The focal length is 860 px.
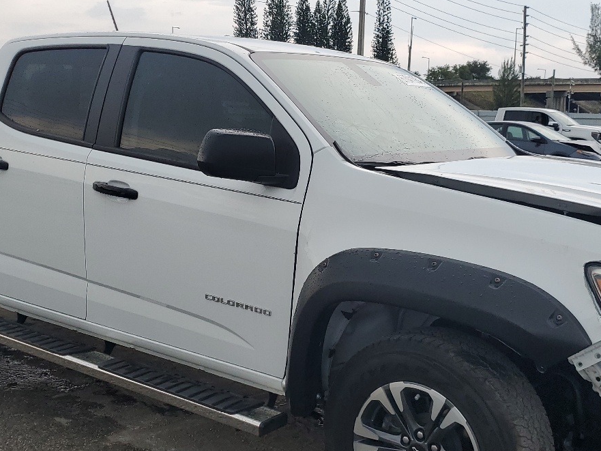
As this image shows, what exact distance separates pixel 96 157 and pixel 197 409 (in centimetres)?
128

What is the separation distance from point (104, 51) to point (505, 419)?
2.63 m

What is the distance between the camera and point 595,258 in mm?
2630

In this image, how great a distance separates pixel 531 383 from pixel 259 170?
124cm

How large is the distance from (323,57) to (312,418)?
1.77 m

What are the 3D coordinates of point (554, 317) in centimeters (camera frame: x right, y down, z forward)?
(78, 28, 264)

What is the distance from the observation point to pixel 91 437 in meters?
4.17

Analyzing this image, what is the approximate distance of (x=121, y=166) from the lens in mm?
3866

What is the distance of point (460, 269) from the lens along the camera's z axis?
2827 mm

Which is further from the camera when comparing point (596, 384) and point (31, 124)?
point (31, 124)

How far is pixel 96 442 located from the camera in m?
4.11

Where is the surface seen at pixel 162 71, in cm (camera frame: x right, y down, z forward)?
(-62, -69, 395)

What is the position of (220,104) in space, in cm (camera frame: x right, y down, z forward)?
(-34, -51, 370)

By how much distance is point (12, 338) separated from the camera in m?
4.34

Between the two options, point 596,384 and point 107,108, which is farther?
point 107,108

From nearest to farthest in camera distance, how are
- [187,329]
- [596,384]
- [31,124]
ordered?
[596,384]
[187,329]
[31,124]

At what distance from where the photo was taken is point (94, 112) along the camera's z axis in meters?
4.11

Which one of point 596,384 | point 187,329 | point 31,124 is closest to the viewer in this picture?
point 596,384

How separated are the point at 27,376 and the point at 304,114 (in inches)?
105

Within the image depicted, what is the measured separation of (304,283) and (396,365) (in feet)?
1.66

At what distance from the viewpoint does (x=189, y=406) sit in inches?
138

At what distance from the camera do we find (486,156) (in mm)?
3909
